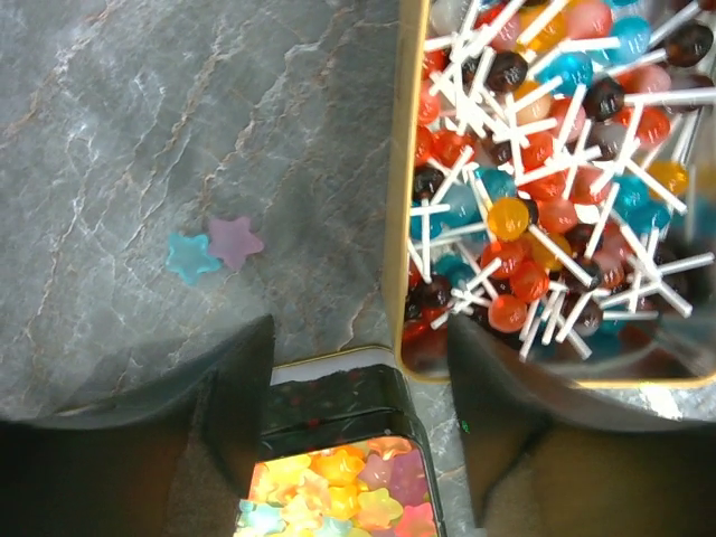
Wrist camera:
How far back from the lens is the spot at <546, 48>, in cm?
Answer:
13.8 centimetres
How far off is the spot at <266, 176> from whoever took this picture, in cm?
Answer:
16.8 centimetres
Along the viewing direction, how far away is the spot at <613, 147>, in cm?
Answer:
14.7 centimetres
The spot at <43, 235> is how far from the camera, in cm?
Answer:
17.1 centimetres
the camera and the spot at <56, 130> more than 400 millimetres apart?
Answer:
no
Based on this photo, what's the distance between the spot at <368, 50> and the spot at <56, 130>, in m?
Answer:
0.117 metres
